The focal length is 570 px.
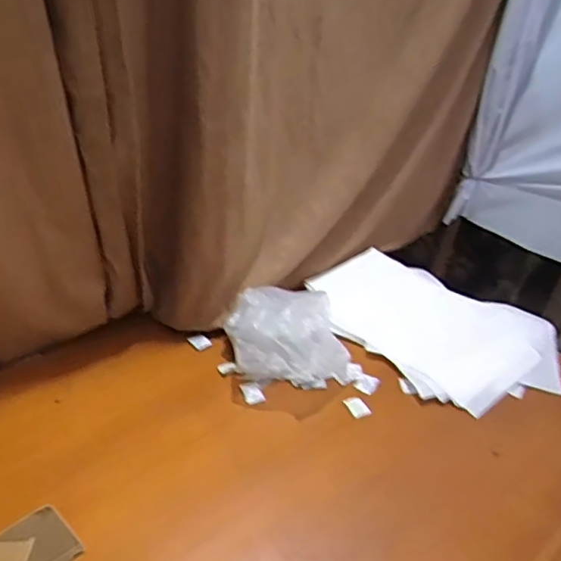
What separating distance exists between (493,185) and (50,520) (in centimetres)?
117.6

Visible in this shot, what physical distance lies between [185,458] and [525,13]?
3.193 ft

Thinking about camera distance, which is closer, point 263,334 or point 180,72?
point 180,72

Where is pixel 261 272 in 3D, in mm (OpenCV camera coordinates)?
(-34, -12, 1008)

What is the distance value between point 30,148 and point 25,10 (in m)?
0.161

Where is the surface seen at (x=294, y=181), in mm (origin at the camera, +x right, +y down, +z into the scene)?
(23, -168, 991)

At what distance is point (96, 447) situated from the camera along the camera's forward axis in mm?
847

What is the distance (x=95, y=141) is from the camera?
2.556 feet

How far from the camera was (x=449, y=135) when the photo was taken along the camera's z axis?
1.235 metres

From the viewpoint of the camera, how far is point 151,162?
877 mm

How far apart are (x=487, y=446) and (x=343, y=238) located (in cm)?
53.0

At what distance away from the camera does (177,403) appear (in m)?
0.884

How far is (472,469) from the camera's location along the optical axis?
0.815 meters

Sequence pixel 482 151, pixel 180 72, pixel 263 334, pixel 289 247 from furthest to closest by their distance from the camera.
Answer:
pixel 482 151 > pixel 289 247 > pixel 263 334 > pixel 180 72

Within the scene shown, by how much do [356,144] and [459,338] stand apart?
1.421 feet

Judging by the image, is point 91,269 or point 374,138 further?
point 374,138

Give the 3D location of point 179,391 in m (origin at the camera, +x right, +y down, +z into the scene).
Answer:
(-0.164, 0.179, 0.900)

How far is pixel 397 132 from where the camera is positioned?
1139 mm

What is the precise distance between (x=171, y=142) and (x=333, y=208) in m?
0.362

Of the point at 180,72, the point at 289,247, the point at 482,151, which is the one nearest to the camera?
the point at 180,72

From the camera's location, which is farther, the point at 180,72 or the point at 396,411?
the point at 396,411

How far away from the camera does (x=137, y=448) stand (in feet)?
2.781

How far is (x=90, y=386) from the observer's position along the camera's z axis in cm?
90.2
